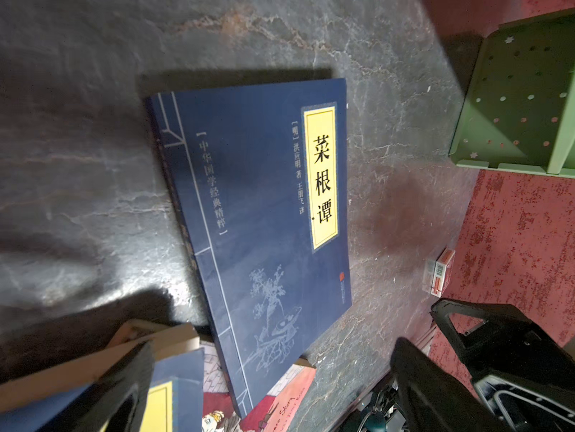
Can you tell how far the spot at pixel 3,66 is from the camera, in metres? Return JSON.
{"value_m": 0.070}
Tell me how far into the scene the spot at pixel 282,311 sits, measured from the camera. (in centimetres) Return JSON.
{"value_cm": 16.7}
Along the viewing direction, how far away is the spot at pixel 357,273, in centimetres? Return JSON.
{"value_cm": 28.3}
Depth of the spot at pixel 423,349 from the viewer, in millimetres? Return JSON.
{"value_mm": 692}
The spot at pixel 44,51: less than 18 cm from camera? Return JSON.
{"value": true}
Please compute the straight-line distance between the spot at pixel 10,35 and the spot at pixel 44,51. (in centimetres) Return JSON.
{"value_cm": 0.8}
